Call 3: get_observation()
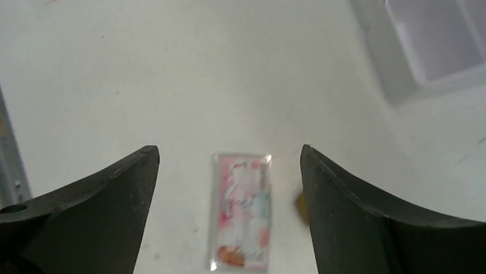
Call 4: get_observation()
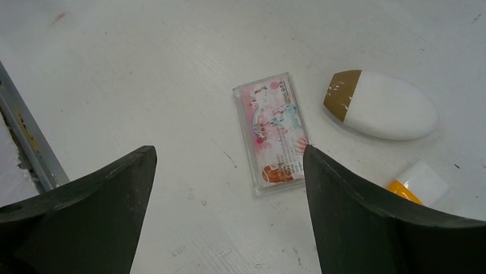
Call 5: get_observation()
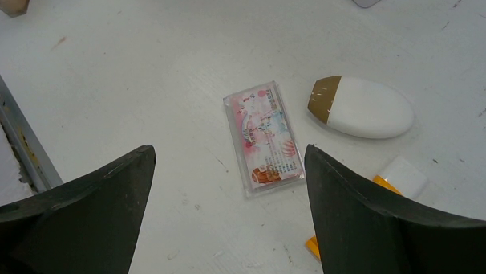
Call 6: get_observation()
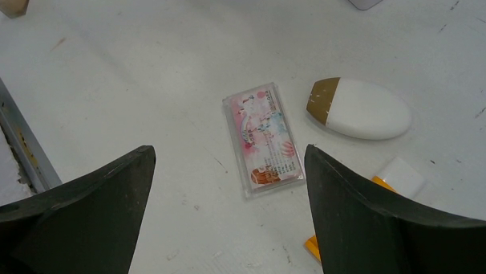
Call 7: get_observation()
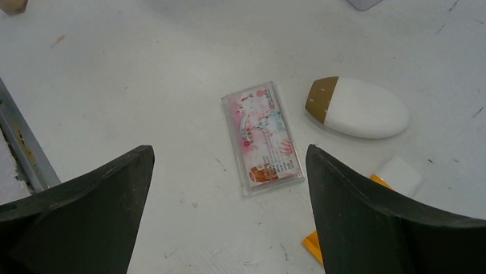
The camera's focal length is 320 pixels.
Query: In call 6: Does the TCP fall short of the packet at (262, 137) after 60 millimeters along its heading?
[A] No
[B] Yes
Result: B
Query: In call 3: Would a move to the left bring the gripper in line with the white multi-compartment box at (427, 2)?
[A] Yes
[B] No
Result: B
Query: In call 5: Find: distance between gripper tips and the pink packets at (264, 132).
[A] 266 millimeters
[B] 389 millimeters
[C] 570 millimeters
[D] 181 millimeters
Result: D
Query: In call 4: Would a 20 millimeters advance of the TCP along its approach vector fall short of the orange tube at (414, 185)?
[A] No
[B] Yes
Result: B
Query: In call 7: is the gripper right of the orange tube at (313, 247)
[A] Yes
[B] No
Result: B
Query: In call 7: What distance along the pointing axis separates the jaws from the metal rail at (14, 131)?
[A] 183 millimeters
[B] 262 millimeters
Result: A
